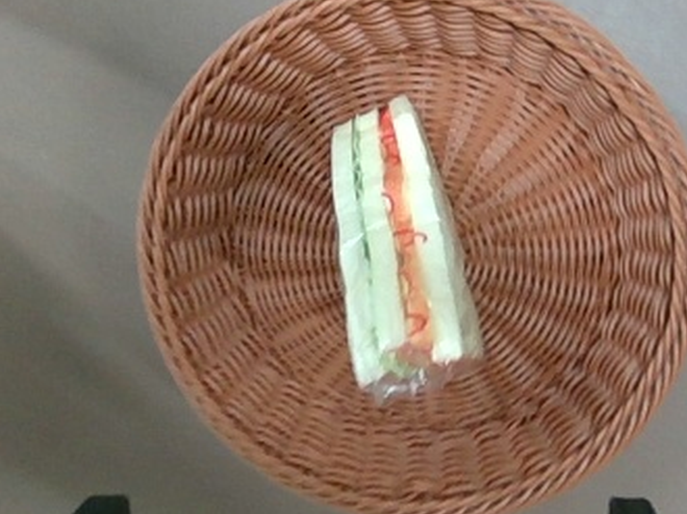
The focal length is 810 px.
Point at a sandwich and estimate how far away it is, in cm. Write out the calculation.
Position in the image: (400, 250)
Endpoints: (338, 260), (454, 232)
Size in pixels = sqrt((454 - 338)**2 + (260 - 232)**2) = 119 px
True size ~ 5.6 cm
Distance = focal length * true size / size in pixels = 810 * 5.6 / 119 = 38.1 cm
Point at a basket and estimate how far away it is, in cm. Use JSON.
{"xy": [600, 365], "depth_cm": 45.0}
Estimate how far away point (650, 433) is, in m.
0.483
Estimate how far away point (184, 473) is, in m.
0.516
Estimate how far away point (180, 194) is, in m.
0.428
